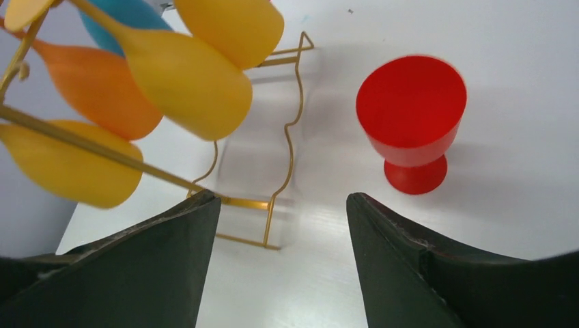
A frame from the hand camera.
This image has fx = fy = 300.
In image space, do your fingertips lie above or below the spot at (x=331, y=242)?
above

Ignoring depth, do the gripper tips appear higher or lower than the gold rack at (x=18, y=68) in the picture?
lower

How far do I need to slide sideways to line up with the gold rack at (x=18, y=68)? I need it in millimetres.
143 mm to the left

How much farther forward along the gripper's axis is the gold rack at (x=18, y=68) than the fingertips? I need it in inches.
approx. 2.3 in

